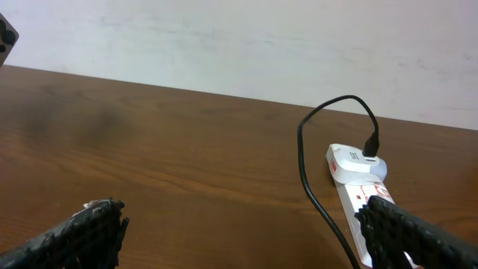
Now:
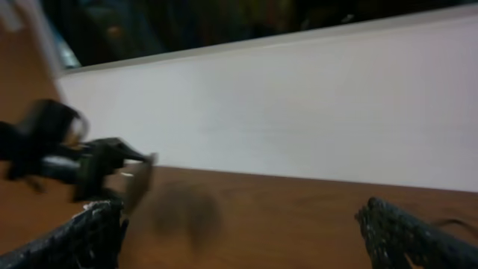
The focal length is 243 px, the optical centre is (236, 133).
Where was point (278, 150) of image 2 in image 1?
[191, 62]
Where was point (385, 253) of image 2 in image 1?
on the gripper
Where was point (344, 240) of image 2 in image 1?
[247, 146]
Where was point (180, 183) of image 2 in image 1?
[61, 89]
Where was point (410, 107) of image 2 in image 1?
[326, 28]
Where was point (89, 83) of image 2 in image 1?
out of view
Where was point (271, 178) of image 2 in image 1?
[179, 94]
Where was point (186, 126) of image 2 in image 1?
[73, 15]
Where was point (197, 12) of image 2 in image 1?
out of view
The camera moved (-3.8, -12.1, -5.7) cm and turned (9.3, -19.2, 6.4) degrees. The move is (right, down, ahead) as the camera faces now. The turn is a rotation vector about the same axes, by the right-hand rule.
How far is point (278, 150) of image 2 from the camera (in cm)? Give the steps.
Match in image 1: (191, 62)
Lens distortion: small
Without the rotation = (191, 62) rotated by (-9.3, 19.2, -6.4) degrees = (268, 105)
Disparity in y = 105 - 150 = -45 px
Pixels from centre = 105 - 133 = -28 px
Depth = (focal length × move down - pixels from centre × move ahead) / disparity = (243 × (-12.1) - (-28) × (-5.7)) / (-45) = (-2940.3 - 159.6) / (-45) = -3099.9 / (-45) = 68.9 cm
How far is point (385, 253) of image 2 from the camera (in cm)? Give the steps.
Match in image 1: it moves with the camera, so can't triangulate
Estimated depth ≈ 7.6 cm
